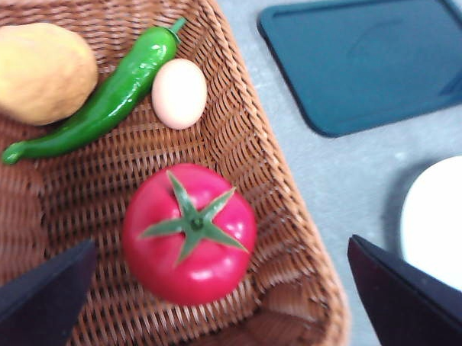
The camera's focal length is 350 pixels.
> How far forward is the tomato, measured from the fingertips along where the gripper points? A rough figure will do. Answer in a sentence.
Ignoring sideways offset, the tomato is ahead of the fingertips along the tool axis by 53 mm.
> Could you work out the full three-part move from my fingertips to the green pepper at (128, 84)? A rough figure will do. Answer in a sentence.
My fingers reach the green pepper once I move 77 mm to the left, 33 mm up and 177 mm forward.
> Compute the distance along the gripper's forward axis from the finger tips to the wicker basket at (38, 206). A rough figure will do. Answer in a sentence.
Along where the gripper points, the separation between its tips and the wicker basket is 113 mm.
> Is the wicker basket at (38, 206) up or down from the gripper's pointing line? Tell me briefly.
It's down.
